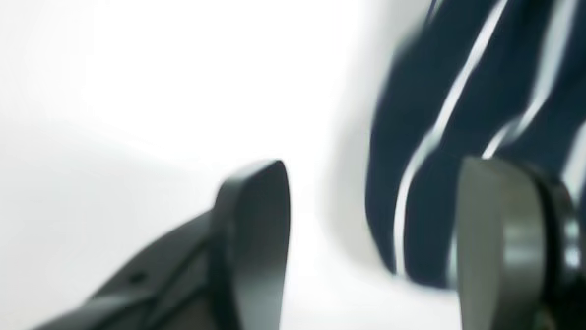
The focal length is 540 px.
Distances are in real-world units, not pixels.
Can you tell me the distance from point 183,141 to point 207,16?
0.184ft

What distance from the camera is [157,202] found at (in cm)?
26.4

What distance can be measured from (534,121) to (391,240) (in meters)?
0.07

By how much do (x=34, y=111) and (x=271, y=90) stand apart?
0.12 meters

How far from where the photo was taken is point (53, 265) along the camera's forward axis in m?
0.28

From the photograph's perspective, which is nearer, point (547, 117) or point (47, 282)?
point (547, 117)

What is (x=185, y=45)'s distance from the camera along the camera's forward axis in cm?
25.9

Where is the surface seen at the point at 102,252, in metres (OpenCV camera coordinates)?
(-0.090, 0.043, 0.275)

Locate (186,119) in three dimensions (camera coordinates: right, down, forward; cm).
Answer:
(-4.6, -2.0, 25.9)

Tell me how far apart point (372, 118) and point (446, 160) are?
0.04 m

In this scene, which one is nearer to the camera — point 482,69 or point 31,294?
point 482,69

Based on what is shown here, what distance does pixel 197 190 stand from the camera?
10.08 inches

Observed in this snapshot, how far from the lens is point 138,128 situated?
26.8 cm

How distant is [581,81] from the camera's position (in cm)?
18.9

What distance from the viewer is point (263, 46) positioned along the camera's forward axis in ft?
0.80

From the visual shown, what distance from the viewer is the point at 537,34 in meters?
0.20

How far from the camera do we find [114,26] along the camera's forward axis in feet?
0.89

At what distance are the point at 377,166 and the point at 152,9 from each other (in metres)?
0.13

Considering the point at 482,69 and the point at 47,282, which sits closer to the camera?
the point at 482,69

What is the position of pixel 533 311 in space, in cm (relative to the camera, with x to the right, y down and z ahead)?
(3.8, 2.3, 7.8)

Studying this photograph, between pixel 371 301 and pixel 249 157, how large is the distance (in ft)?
0.27
